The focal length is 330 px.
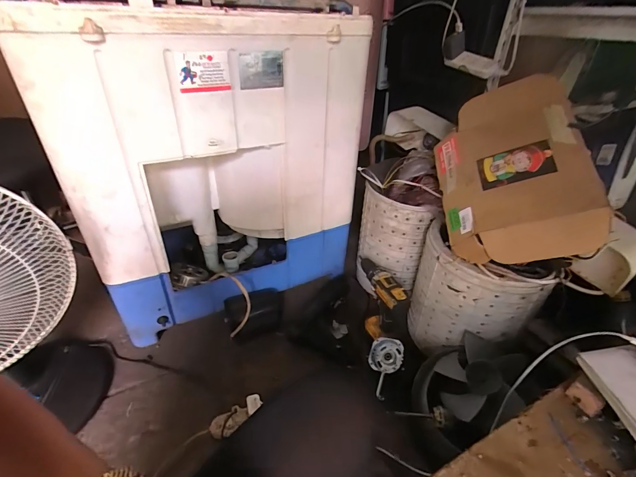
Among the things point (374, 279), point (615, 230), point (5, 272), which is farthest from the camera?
point (374, 279)

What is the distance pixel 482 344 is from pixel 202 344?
0.730 meters

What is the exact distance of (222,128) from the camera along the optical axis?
70.6 centimetres

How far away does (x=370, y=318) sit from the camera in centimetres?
95.9

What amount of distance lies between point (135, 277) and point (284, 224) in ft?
1.306

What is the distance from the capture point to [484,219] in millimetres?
630

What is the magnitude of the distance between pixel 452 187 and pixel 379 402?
1.720 ft

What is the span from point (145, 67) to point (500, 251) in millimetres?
726

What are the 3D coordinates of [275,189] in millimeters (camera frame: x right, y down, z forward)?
(-114, -129, 874)

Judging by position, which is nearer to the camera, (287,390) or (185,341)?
(287,390)

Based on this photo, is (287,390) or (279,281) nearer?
(287,390)

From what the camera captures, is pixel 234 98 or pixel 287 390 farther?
pixel 287 390

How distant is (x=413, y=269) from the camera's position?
37.70 inches

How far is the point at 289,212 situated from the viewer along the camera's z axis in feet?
3.029

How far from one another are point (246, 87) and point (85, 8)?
0.923 ft

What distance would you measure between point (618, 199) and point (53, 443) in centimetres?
95.0

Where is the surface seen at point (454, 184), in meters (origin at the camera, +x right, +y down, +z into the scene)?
(0.294, -0.115, 0.704)

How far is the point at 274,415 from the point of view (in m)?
0.783

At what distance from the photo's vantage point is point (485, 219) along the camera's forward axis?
2.062ft

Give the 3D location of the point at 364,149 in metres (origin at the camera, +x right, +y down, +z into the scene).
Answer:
(0.188, -0.362, 1.334)

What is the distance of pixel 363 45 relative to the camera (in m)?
0.775

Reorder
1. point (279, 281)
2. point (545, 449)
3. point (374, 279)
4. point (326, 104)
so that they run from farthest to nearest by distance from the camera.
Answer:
point (279, 281) → point (374, 279) → point (326, 104) → point (545, 449)

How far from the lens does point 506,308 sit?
681 millimetres
